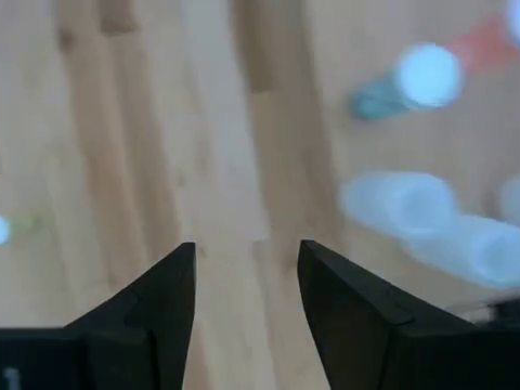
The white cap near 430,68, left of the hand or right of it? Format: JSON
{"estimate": "right"}

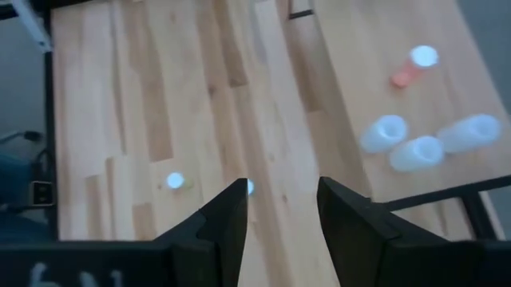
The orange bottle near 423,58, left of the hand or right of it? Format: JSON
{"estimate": "right"}

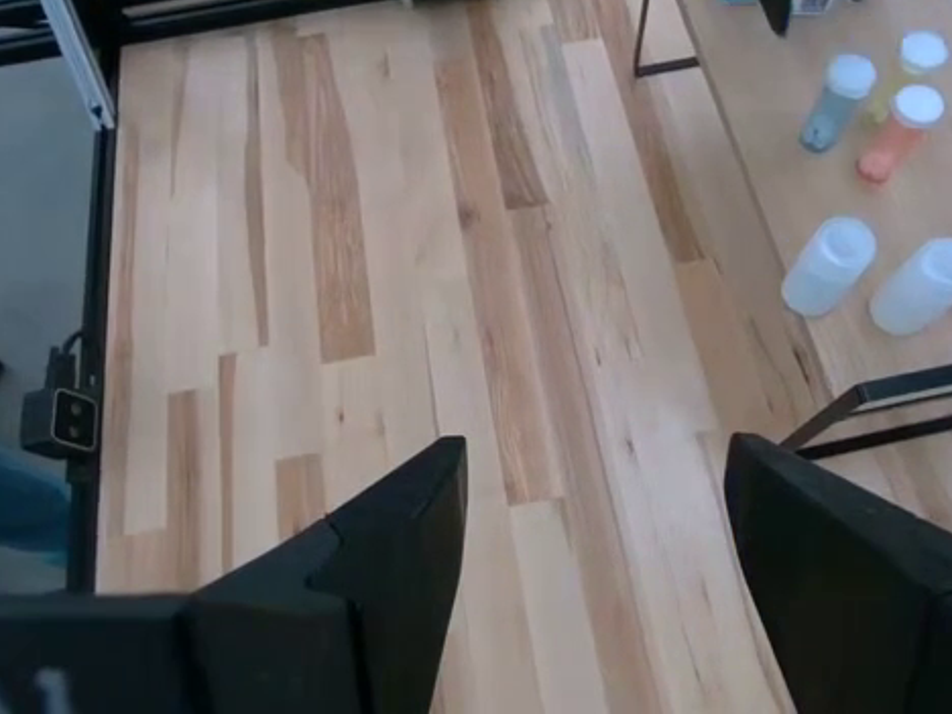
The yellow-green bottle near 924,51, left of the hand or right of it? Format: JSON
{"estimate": "right"}

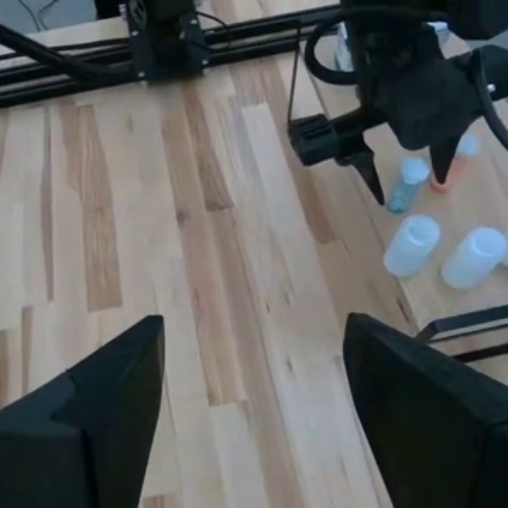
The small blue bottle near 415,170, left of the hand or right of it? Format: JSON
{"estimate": "right"}

